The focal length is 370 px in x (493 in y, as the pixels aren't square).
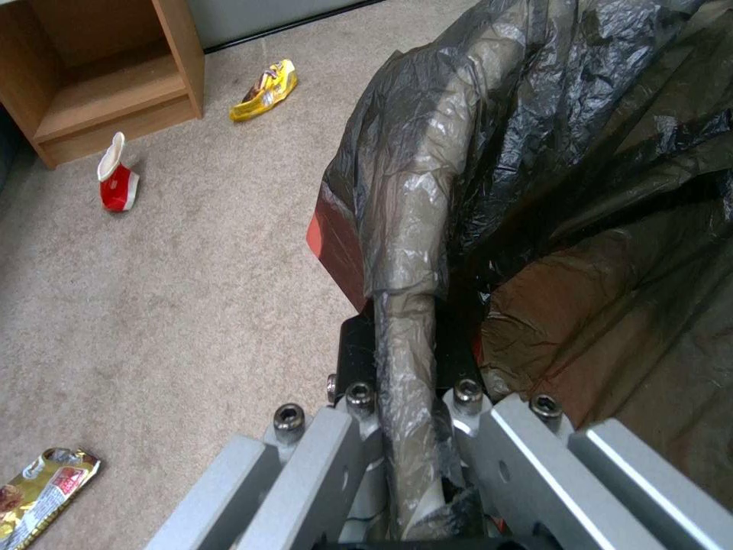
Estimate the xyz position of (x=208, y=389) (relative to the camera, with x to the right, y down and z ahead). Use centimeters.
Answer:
(-22.8, 12.0, 54.4)

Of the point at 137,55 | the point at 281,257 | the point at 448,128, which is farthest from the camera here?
the point at 137,55

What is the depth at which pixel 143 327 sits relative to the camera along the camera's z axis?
2.011ft

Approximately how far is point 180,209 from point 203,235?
9.0 cm

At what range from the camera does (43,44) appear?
0.921 meters

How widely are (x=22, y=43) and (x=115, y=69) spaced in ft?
0.575

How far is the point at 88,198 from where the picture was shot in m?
0.803

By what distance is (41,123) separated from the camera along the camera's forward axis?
34.05 inches

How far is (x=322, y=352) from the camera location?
0.552 metres

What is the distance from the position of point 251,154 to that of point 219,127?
5.44 inches

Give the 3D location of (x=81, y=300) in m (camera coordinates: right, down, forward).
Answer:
(-0.504, 0.029, 0.657)

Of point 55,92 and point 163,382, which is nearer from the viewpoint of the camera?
point 163,382

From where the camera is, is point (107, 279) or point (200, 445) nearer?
point (200, 445)

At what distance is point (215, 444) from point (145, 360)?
0.178 m

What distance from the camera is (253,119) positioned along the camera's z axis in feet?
2.898

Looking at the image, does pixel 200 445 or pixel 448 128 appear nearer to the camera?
pixel 448 128

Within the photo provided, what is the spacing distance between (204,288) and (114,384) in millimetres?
168

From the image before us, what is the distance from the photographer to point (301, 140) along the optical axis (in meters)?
0.818

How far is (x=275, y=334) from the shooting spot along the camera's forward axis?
22.71 inches

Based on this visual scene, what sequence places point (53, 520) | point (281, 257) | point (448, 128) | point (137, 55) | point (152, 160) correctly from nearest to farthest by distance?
point (448, 128)
point (53, 520)
point (281, 257)
point (152, 160)
point (137, 55)

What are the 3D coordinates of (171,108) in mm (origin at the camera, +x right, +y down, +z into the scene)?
(-468, -308, 895)

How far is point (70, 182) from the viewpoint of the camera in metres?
0.841

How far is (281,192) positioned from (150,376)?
337 mm
